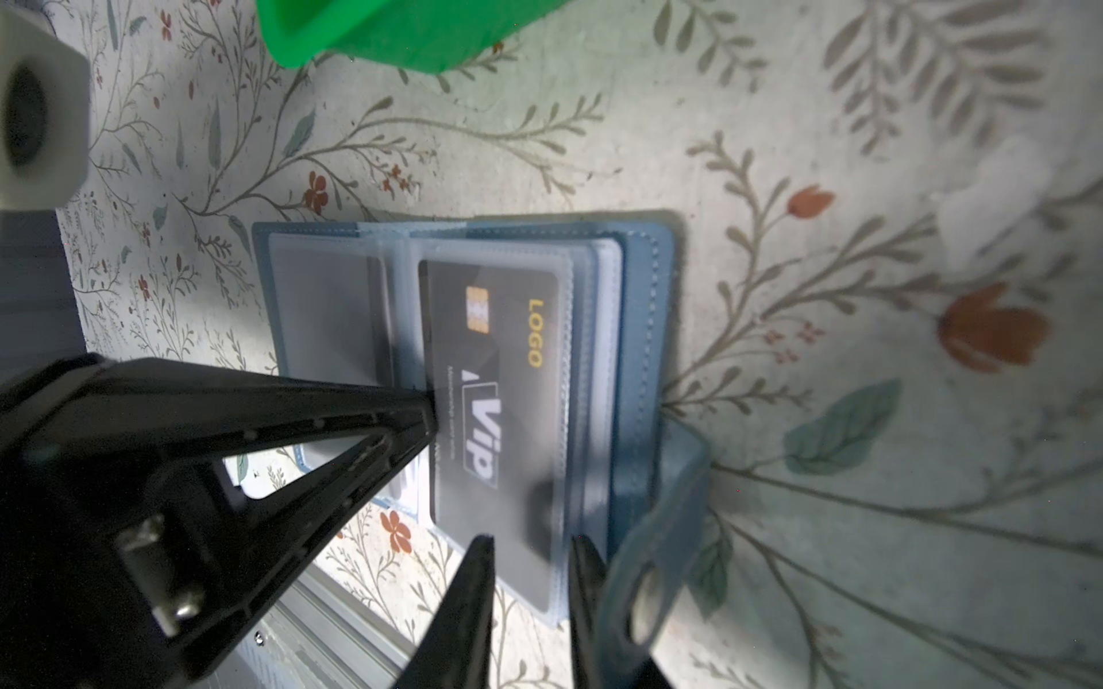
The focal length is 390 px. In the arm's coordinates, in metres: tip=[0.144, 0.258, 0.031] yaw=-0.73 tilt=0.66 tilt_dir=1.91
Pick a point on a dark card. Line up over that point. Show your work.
Dark card: at (492, 326)
Where the gripper would land: (546, 536)
Error right in the picture ≈ -0.016 m
Error up in the picture ≈ 0.051 m
Picture right, in the arm's axes = (cos(yaw), sin(yaw)) = (cos(-0.73), sin(-0.73)) = (0.745, -0.667)
Picture up, in the arm's axes = (-sin(yaw), cos(yaw)) = (0.667, 0.745)
Move = error right * picture right + error up * picture up = -0.016 * (0.745, -0.667) + 0.051 * (0.667, 0.745) = (0.022, 0.049) m
Target = tip + move = (0.144, 0.258) + (0.022, 0.049) = (0.166, 0.307) m
Distance to move = sqrt(0.022^2 + 0.049^2) = 0.054 m
Already lined up (within 0.02 m)? 0.054 >= 0.02, so no
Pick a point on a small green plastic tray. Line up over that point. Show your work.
Small green plastic tray: at (415, 34)
Where the gripper would land: (546, 536)
Error right in the picture ≈ -0.024 m
Error up in the picture ≈ 0.112 m
Picture right, in the arm's axes = (cos(yaw), sin(yaw)) = (cos(-0.73), sin(-0.73)) = (0.745, -0.667)
Picture up, in the arm's axes = (-sin(yaw), cos(yaw)) = (0.667, 0.745)
Move = error right * picture right + error up * picture up = -0.024 * (0.745, -0.667) + 0.112 * (0.667, 0.745) = (0.057, 0.099) m
Target = tip + move = (0.144, 0.258) + (0.057, 0.099) = (0.201, 0.357) m
Distance to move = sqrt(0.057^2 + 0.099^2) = 0.114 m
Already lined up (within 0.02 m)? 0.114 >= 0.02, so no
